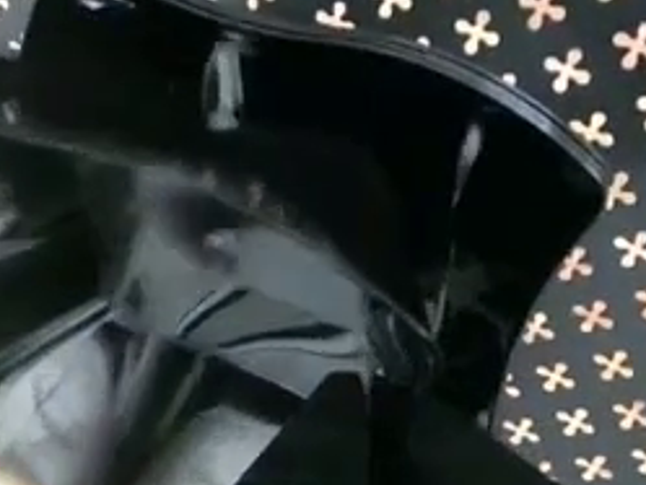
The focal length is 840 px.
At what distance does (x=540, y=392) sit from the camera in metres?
0.168

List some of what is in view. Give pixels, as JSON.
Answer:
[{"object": "wavy-rimmed mini plate", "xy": [227, 182]}]

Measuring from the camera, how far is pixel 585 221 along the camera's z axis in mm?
147

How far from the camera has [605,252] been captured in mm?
151

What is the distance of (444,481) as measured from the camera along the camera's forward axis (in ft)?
0.243

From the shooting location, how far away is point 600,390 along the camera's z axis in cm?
16.3

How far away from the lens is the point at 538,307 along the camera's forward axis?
160 millimetres
